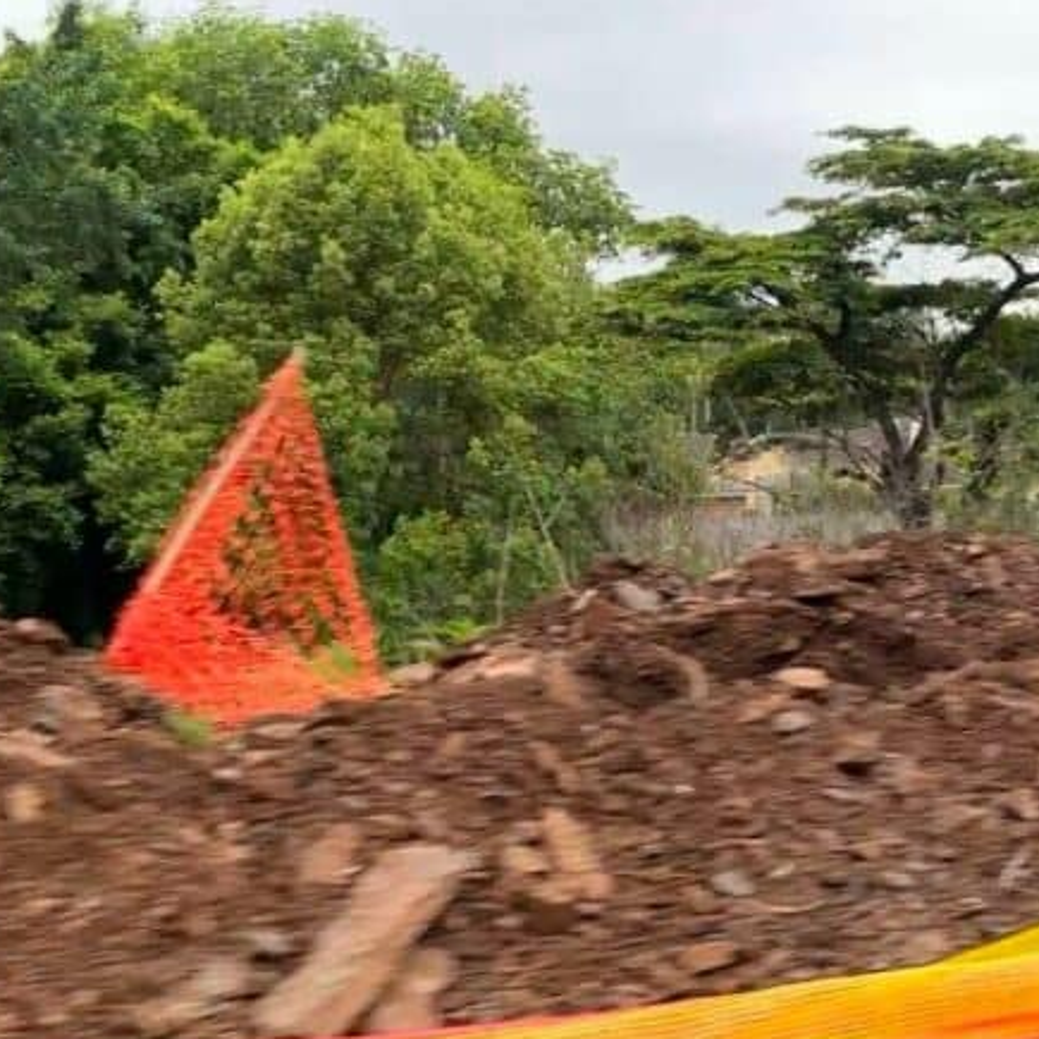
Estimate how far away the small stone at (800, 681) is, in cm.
524.6
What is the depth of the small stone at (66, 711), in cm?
468.6
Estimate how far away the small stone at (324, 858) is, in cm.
384.6
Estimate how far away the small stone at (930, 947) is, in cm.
390.6
